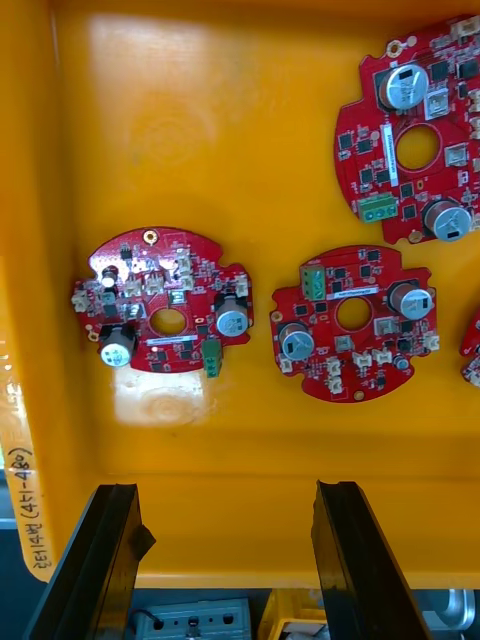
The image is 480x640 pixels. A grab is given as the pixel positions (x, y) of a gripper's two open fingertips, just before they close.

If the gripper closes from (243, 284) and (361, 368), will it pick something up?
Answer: No

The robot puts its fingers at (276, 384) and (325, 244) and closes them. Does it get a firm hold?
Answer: Yes

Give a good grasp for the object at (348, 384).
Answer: [[290, 394], [323, 252]]

